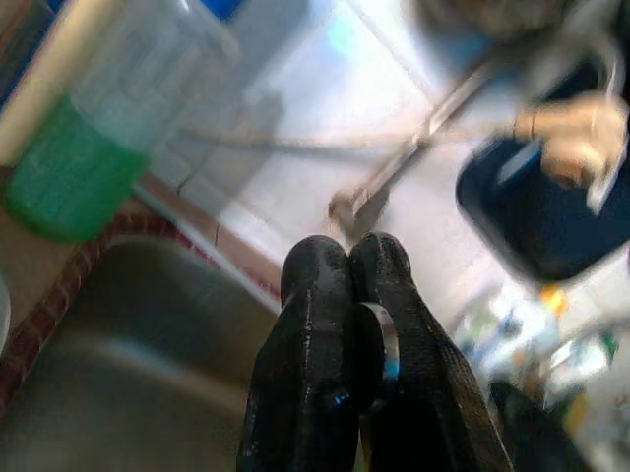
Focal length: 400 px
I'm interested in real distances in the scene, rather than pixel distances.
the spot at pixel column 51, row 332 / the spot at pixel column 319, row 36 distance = 0.34 m
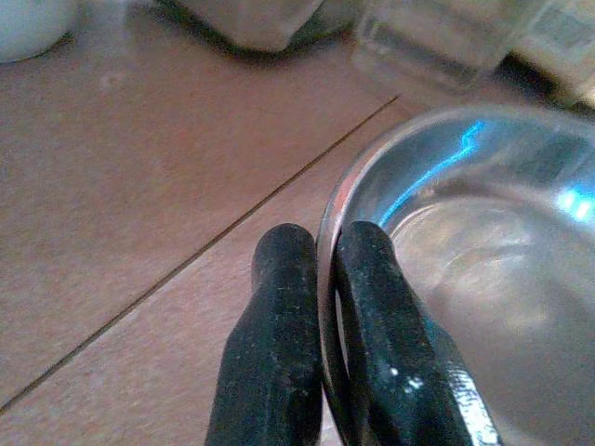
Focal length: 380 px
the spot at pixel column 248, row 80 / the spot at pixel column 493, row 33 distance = 0.13 m
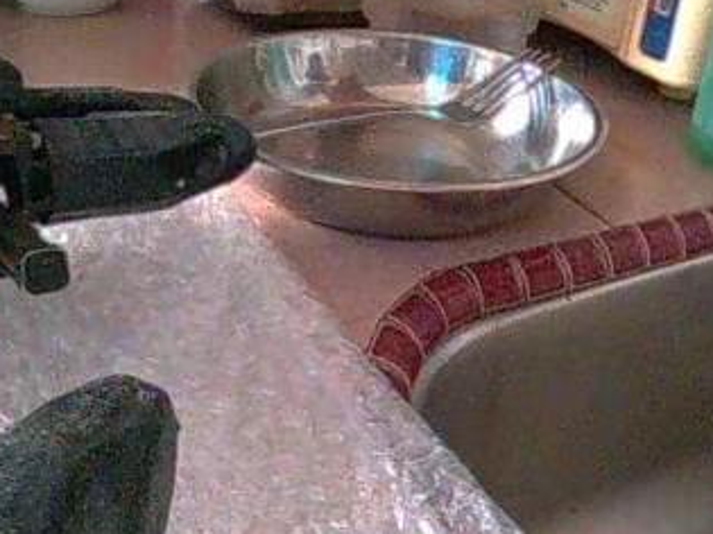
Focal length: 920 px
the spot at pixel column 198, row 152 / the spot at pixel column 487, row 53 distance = 0.18 m
